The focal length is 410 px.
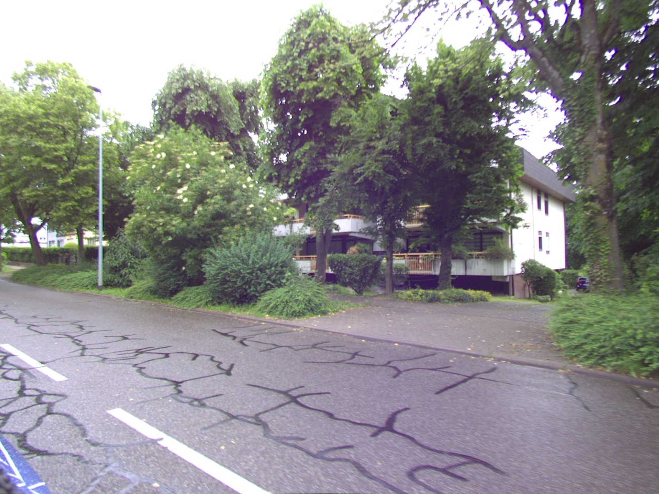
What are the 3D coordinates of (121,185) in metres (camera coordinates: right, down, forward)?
(-11.72, -3.41, 23.14)

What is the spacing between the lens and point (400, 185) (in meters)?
14.0

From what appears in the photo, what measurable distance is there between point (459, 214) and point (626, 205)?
8533 millimetres

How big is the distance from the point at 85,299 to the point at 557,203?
110 ft

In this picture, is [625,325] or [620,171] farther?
[620,171]

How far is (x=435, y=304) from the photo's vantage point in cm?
1297

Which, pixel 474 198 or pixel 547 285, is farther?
pixel 547 285

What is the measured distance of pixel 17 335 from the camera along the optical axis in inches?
300

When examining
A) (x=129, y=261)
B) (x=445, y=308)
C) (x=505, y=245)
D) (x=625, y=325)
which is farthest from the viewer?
(x=505, y=245)

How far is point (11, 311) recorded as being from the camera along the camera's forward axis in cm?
1117

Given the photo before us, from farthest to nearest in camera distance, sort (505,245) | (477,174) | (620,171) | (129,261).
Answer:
(505,245)
(129,261)
(477,174)
(620,171)

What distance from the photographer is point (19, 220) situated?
30761mm

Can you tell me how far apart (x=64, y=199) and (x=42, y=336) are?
19.5 m

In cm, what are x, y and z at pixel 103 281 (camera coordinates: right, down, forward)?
(-1033, 154, 1879)

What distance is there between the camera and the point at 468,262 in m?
22.3

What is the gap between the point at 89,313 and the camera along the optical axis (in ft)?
35.8

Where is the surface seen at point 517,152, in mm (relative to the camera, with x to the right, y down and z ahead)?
(6914, -3372, 15041)

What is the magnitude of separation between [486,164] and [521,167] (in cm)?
292

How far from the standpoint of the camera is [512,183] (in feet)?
50.8

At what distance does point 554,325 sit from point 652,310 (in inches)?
76.5

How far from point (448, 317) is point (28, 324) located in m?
9.53

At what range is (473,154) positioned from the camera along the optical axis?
13867 mm

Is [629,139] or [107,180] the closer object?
[629,139]
